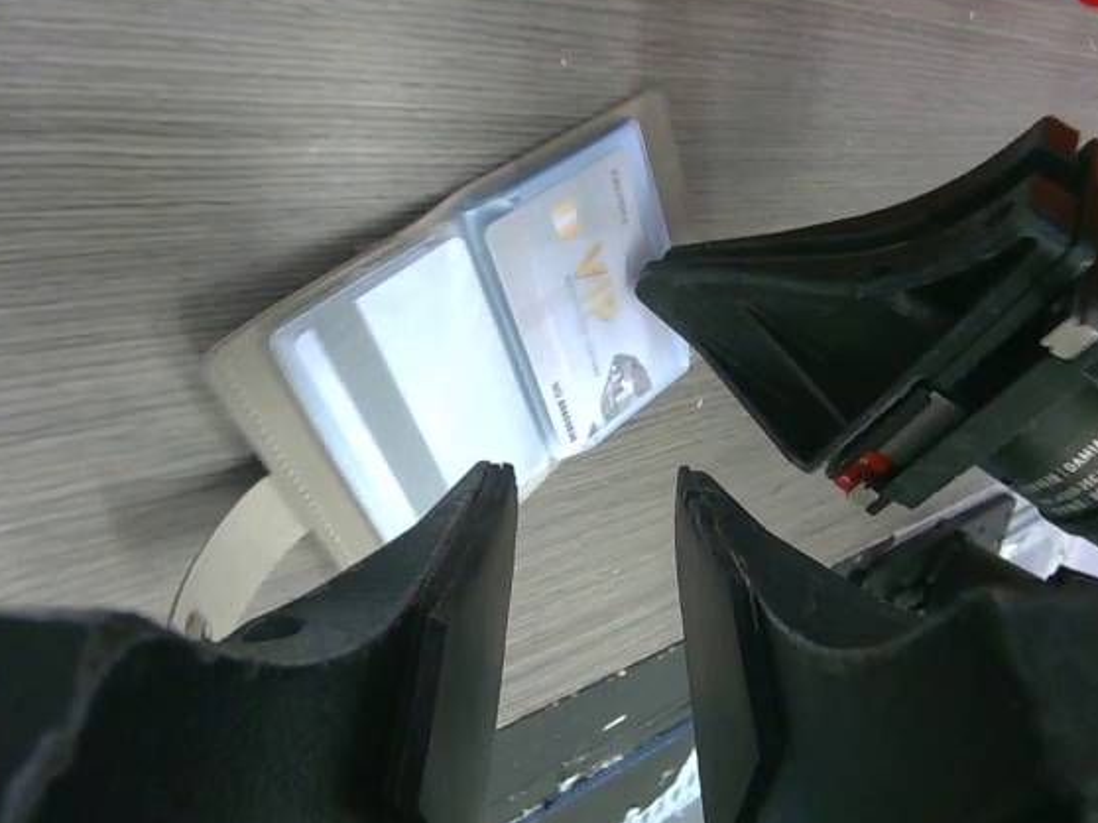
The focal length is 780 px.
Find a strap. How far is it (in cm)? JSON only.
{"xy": [260, 528], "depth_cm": 20.1}
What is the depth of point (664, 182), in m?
0.255
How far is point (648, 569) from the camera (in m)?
0.336
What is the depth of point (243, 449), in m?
0.203
